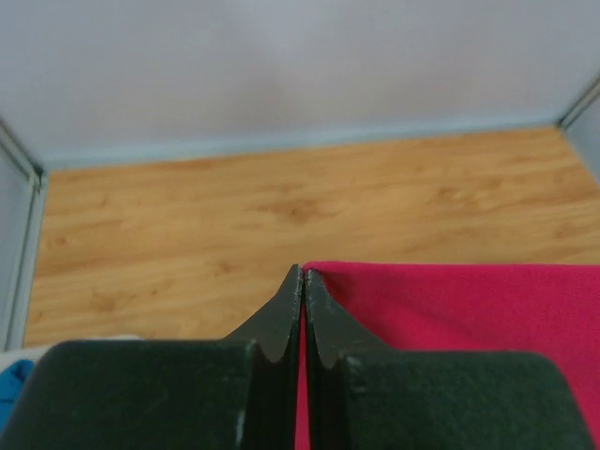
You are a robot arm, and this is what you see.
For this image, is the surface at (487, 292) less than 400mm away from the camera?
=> Yes
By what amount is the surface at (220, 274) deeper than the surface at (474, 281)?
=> 405mm
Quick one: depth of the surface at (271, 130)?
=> 727mm
